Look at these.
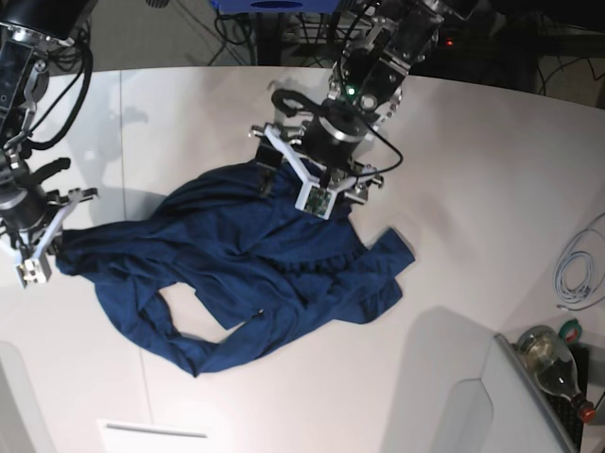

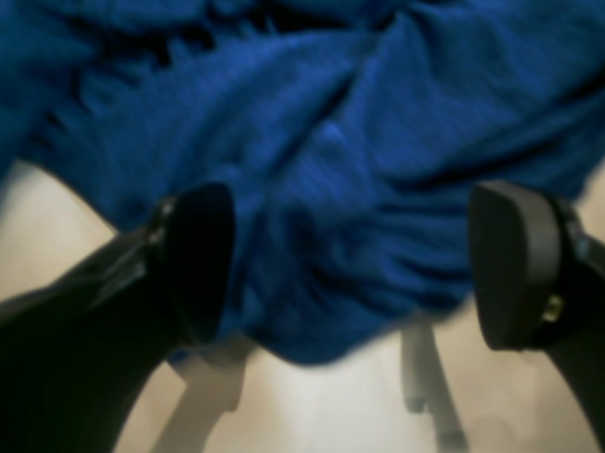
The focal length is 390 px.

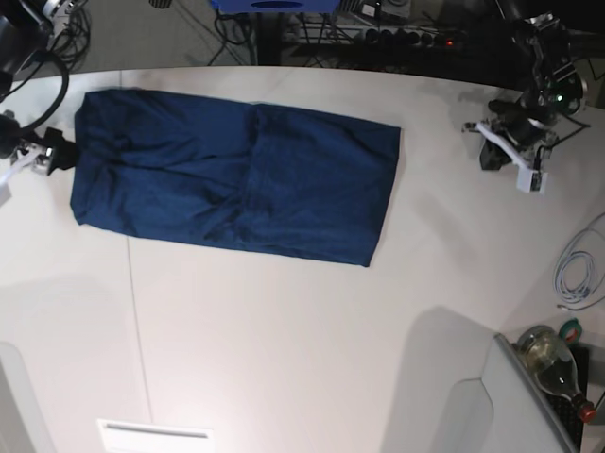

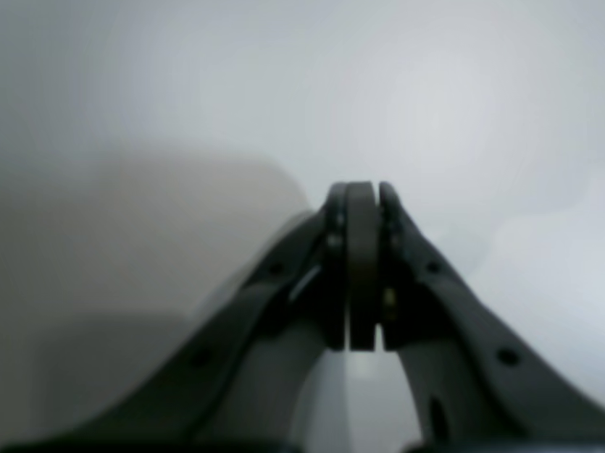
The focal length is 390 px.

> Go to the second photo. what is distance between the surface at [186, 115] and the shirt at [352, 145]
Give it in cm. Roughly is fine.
The distance separating the surface at [186, 115] and the shirt at [352, 145] is roughly 8 centimetres.
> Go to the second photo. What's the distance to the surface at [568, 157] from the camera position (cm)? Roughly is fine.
The surface at [568, 157] lies at roughly 16 centimetres from the camera.
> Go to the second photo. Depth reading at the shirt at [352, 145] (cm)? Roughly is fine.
In camera coordinates, the shirt at [352, 145] has a depth of 16 centimetres.
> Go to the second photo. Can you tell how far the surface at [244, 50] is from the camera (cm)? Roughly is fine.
Measured from the camera, the surface at [244, 50] is 19 centimetres away.
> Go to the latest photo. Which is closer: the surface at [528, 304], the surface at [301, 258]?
Depth-wise, of the surface at [528, 304] and the surface at [301, 258], the nearer is the surface at [301, 258].
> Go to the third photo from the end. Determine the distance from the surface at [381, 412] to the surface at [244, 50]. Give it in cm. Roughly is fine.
The distance of the surface at [381, 412] from the surface at [244, 50] is about 18 centimetres.
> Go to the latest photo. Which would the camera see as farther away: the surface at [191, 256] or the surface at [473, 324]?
Of the surface at [191, 256] and the surface at [473, 324], the one sitting further away is the surface at [191, 256].
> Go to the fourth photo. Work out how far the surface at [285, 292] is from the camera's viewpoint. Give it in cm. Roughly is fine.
The surface at [285, 292] lies at roughly 8 centimetres from the camera.
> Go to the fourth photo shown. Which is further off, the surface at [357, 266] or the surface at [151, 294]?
Of the surface at [357, 266] and the surface at [151, 294], the more distant from the viewpoint is the surface at [151, 294].
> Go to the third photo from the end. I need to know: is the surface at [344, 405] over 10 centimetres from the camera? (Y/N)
Y
